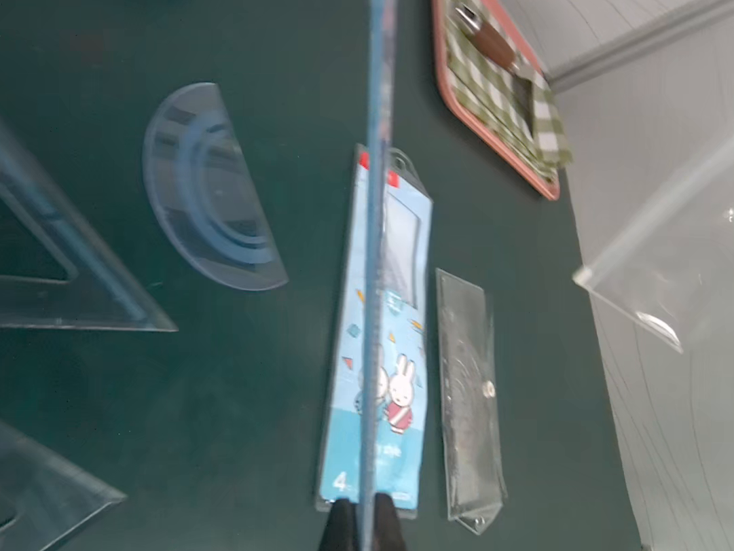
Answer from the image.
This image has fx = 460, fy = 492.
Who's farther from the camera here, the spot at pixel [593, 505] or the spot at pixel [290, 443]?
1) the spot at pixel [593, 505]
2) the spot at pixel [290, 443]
1

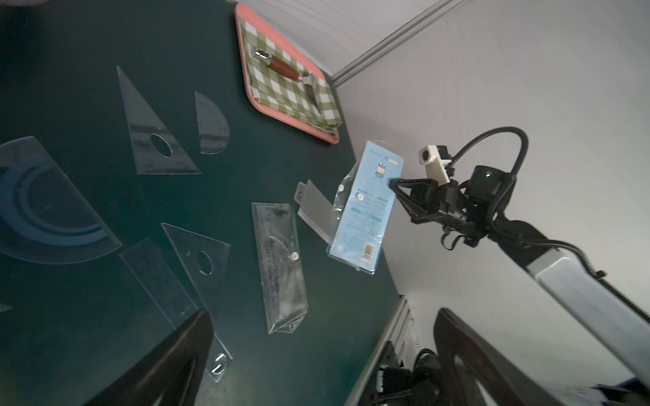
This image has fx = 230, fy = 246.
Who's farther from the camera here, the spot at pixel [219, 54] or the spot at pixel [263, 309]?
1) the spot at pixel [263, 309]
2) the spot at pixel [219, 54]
2

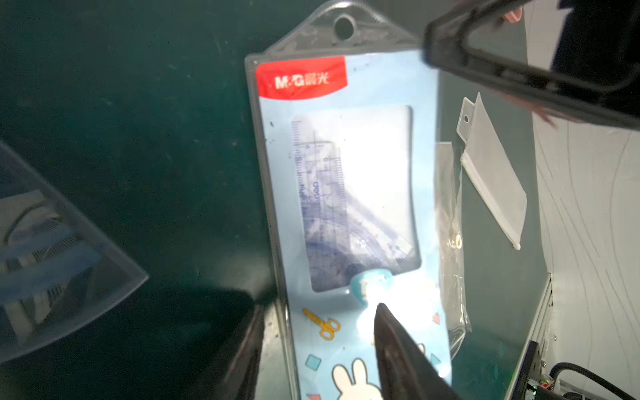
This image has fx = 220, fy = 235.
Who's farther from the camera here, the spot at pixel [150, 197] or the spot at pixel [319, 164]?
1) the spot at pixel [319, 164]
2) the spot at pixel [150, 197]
1

